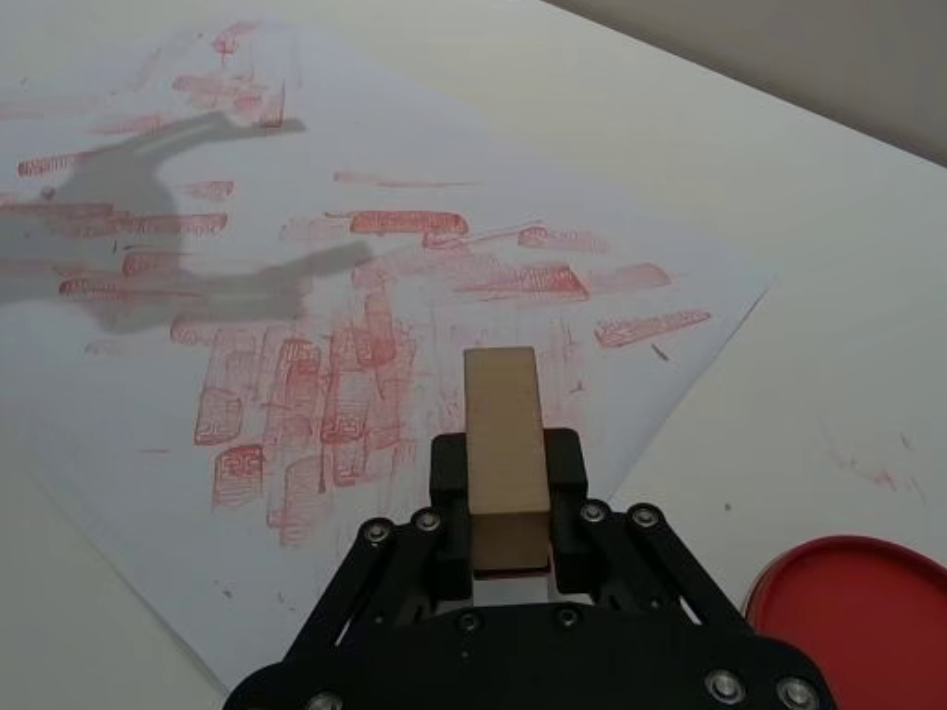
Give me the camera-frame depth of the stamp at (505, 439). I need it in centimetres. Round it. 16 centimetres
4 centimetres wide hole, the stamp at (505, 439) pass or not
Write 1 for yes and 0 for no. 1
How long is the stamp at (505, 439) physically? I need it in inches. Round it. 2 inches
